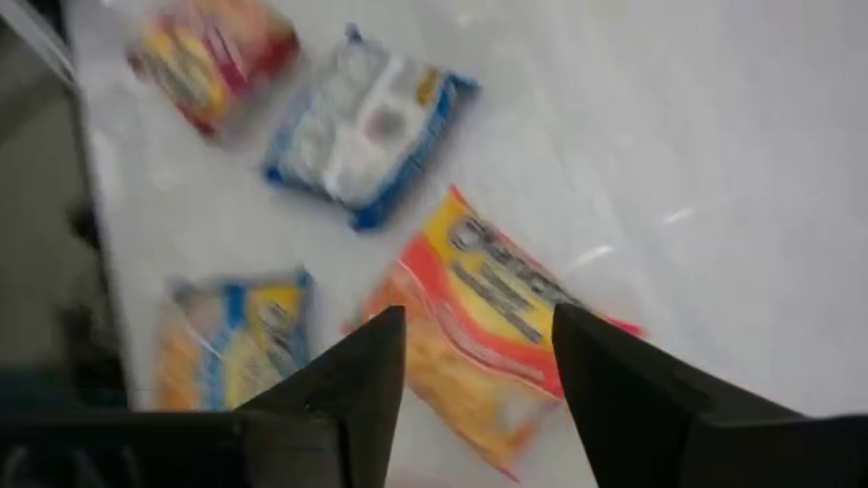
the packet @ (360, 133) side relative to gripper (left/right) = Left.
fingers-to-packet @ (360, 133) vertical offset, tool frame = Up by 2.3 centimetres.
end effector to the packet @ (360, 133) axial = 20.8 centimetres.
